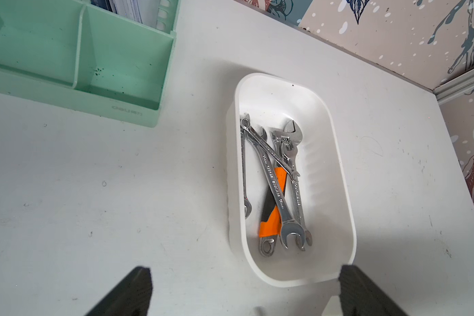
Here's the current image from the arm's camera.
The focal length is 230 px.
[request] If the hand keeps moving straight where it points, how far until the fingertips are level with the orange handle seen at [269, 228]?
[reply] 16.5 cm.
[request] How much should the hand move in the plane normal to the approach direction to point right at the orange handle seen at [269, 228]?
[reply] Right 3.1 cm, then down 14.5 cm.
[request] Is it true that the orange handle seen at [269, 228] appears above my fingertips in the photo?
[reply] Yes.
